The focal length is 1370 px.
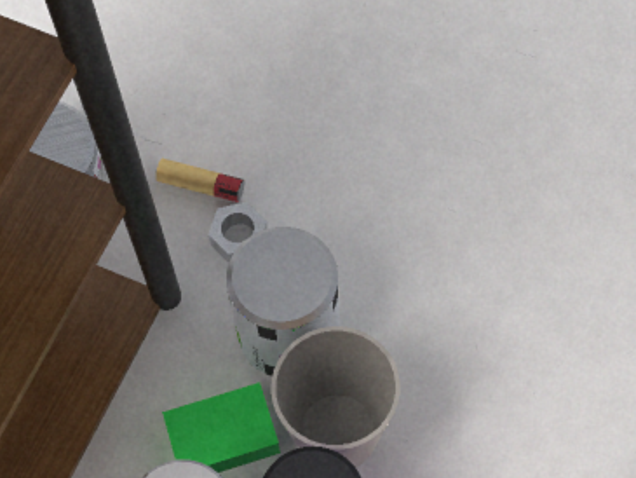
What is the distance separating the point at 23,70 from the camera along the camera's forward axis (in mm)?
706

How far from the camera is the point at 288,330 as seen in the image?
0.90 metres

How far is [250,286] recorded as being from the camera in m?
0.91

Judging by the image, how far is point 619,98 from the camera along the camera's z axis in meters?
1.08
